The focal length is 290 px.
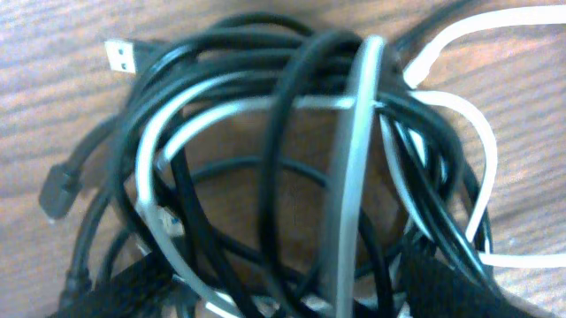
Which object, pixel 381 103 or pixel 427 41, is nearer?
pixel 381 103

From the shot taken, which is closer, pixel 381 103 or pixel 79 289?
pixel 381 103

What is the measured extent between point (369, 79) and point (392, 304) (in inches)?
3.24

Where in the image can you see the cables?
[276,132]

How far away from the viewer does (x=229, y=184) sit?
12.0 cm

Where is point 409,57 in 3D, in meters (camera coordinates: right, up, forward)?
(0.052, 0.042, 0.120)

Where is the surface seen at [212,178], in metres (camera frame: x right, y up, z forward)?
(-0.031, -0.008, 0.121)

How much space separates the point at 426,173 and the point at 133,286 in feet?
0.319

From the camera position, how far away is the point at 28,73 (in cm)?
13.3

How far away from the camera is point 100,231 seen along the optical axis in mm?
124

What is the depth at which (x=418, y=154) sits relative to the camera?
10.2 cm

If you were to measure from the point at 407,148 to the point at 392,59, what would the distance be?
0.126ft

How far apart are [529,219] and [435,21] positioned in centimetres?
8.8

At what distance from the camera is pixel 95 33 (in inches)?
5.21

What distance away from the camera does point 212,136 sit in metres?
0.123

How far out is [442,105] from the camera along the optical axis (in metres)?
0.113

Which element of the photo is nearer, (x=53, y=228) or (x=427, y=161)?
(x=427, y=161)

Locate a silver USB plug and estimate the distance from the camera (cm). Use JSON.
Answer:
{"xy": [122, 56], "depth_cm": 12.9}

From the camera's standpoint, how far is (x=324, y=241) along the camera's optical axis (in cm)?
11.4
